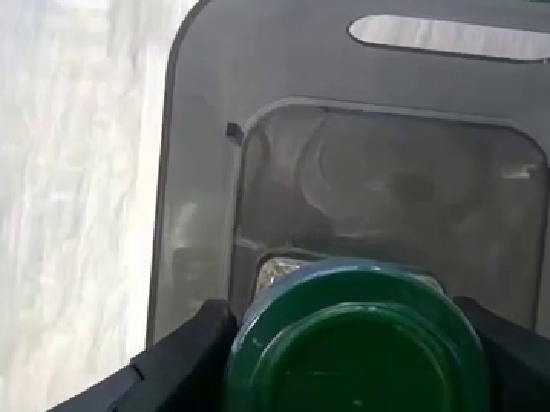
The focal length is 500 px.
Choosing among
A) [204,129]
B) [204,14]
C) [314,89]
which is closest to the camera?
[204,14]

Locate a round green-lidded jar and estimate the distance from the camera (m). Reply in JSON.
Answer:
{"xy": [354, 403], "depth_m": 0.075}

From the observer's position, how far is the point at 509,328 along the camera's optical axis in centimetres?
8.5

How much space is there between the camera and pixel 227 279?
0.601 ft

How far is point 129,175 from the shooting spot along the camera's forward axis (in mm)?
188

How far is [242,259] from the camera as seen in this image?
0.604ft

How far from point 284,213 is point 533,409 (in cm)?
12.3

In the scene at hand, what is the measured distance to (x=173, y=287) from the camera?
7.29 inches

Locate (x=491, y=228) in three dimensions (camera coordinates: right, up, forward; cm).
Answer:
(8.2, -0.9, 18.4)

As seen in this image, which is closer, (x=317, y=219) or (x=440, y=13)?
(x=440, y=13)

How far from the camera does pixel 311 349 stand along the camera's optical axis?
7.6 cm

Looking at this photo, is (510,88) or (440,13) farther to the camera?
(510,88)

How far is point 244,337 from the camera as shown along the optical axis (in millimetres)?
77

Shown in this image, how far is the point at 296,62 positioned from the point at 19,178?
0.374ft

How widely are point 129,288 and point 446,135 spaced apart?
0.132 m

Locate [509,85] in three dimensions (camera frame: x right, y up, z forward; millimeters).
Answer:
(72, 37, 151)

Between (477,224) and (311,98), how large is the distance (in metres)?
0.078

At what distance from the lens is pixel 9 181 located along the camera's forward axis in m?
0.189
